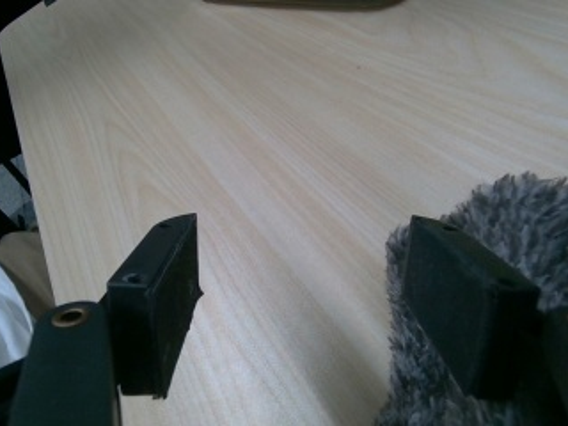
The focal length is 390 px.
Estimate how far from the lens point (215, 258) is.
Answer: It's 172 mm away.
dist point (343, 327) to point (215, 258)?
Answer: Looks like 65 mm.
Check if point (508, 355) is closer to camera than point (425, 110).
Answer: yep
